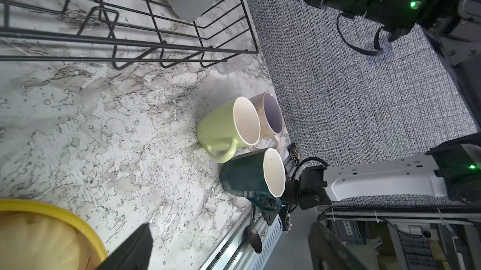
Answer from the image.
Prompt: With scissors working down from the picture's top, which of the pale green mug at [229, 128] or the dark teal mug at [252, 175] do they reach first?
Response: The pale green mug

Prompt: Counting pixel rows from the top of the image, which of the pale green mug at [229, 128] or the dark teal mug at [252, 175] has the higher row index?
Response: The dark teal mug

